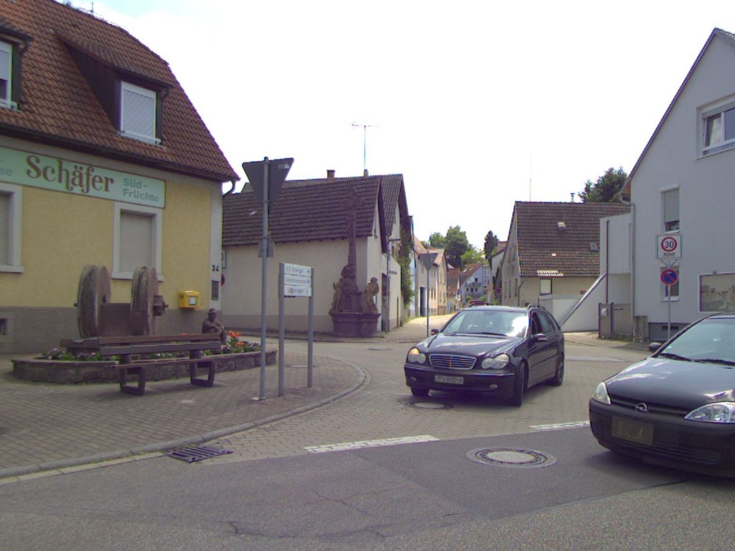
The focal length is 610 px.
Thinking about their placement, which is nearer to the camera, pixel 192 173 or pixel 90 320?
pixel 90 320

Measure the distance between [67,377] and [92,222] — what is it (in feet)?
20.4

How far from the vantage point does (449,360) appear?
852cm

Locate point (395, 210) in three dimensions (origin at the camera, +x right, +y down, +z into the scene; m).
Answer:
(2.24, -4.93, 48.36)

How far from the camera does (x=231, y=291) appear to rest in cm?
2872

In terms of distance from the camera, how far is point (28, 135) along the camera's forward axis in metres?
13.6

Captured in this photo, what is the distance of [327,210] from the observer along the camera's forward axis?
1071 inches

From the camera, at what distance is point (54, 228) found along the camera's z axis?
14.1 m

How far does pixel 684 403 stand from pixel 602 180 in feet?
202

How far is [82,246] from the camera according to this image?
14595 millimetres

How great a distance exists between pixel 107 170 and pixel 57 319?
12.1 ft

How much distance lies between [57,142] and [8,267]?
115 inches

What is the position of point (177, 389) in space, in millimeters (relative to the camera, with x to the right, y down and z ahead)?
(-2725, 1571, 8756)

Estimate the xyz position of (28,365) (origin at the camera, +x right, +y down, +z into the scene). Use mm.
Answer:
(-5382, 1382, 9728)

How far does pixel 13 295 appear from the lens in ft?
43.8

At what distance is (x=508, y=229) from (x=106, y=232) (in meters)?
39.5

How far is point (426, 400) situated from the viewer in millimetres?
8498

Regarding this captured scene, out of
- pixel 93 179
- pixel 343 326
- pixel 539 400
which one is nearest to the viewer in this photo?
pixel 539 400

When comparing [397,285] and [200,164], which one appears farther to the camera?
[397,285]

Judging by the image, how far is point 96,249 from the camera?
48.8ft

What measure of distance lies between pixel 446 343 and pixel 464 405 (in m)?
0.87

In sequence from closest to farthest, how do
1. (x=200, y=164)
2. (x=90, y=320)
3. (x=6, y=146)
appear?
(x=90, y=320), (x=6, y=146), (x=200, y=164)

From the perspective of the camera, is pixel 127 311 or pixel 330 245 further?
pixel 330 245
